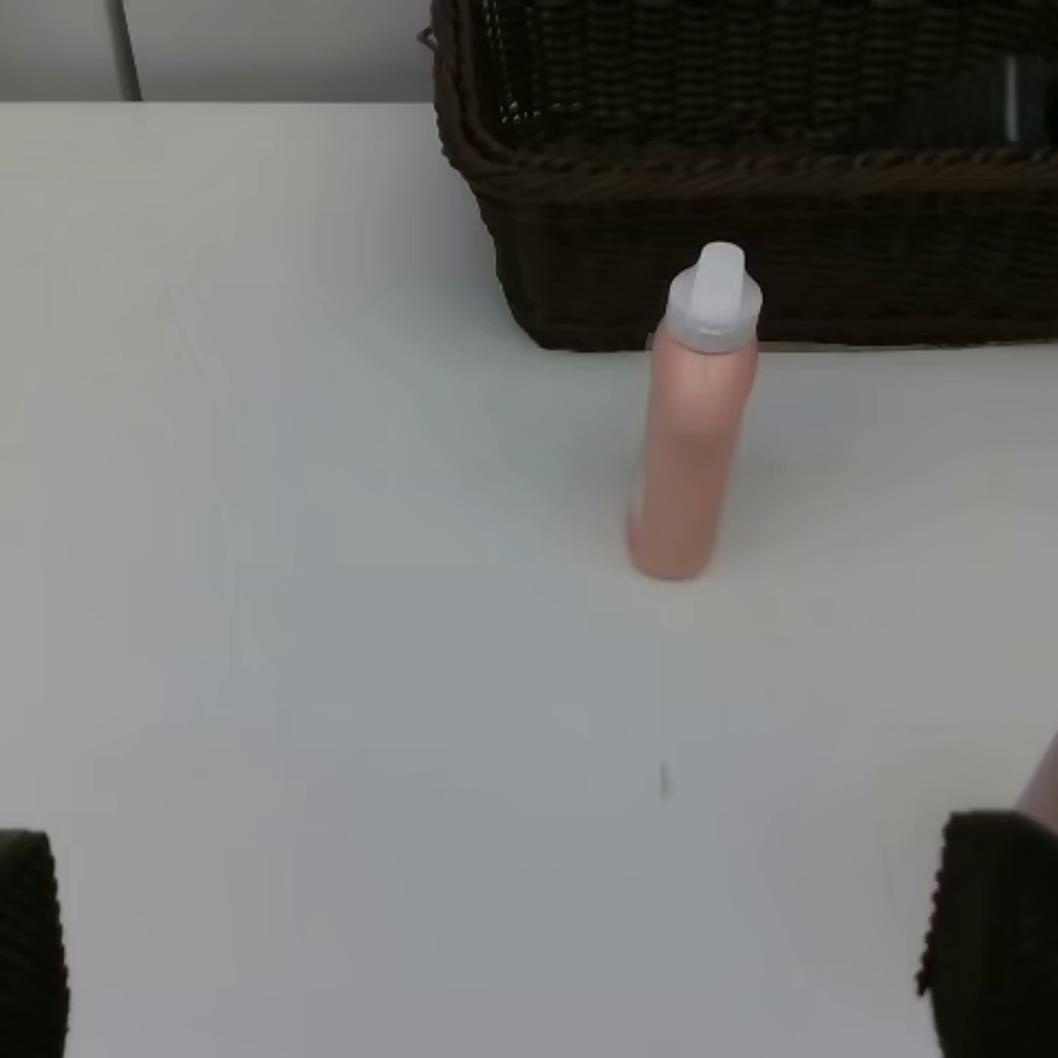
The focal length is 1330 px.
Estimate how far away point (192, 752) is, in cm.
42.1
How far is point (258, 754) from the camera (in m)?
0.420
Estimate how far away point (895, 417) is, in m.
0.519
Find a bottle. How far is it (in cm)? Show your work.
Location: (704, 358)
Endpoints: (648, 400), (738, 422)
Span in pixels = √((738 - 648)² + (422 - 400)²) = 93 px
Real span ≈ 2.8 cm
Distance from the camera = focal length × real span / span in pixels = 1330 × 2.8 / 93 = 40.0 cm
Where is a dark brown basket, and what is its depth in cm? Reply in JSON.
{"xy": [620, 133], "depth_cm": 62.3}
